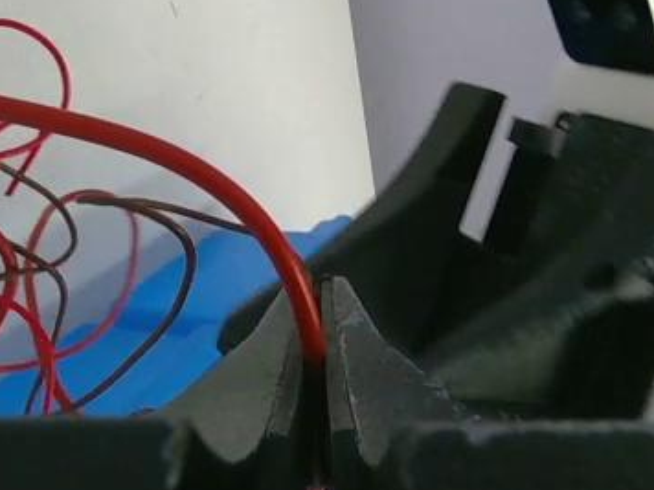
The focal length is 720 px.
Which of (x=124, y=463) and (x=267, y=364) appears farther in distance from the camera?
(x=267, y=364)

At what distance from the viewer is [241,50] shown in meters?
0.581

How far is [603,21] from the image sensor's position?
22.5 cm

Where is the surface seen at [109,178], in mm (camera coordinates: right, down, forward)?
(-139, -42, 458)

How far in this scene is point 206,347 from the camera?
381 mm

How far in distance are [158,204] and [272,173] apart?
0.159 metres

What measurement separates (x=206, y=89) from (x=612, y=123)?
38.1 cm

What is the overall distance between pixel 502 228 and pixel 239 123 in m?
0.373

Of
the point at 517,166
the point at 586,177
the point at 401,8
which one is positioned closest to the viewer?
the point at 586,177

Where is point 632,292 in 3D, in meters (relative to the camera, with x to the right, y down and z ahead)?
(0.074, 0.011, 0.174)

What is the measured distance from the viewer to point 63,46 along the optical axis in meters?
0.414

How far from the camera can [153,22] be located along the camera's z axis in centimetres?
48.1

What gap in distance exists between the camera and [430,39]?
79.0cm

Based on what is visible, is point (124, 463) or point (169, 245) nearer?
point (124, 463)

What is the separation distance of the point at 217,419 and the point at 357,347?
0.029 metres

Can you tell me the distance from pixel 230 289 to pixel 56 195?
0.118 meters

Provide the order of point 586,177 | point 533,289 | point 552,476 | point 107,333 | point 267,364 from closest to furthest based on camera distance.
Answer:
point 552,476 < point 267,364 < point 533,289 < point 586,177 < point 107,333

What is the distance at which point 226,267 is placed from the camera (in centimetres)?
49.0

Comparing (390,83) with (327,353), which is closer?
(327,353)

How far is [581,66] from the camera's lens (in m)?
0.245

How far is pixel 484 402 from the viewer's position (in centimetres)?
17.8

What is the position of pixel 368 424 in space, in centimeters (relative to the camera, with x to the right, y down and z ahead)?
(0.4, 1.8, 7.5)

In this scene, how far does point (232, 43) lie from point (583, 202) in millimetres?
411
